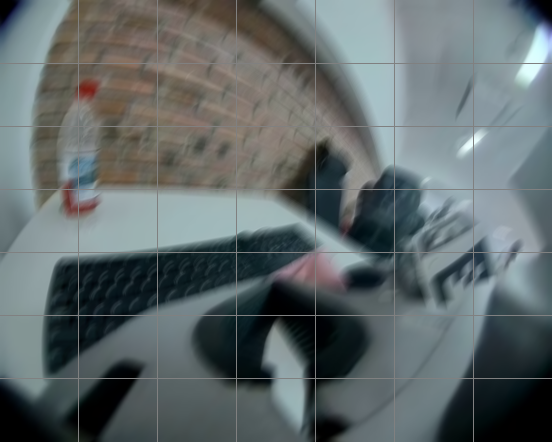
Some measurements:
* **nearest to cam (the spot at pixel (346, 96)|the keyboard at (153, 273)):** The keyboard at (153, 273).
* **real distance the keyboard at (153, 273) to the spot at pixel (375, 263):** 27.5 cm.
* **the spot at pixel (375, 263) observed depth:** 17.1 cm.
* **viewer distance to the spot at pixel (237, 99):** 35.6 cm.
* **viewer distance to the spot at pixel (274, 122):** 49.6 cm.
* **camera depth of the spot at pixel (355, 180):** 152.7 cm.
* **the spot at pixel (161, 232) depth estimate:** 22.1 cm.
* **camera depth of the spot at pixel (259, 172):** 58.2 cm.
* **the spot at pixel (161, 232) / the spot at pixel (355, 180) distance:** 181.0 cm.
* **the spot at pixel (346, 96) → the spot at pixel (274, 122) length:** 56.0 cm.
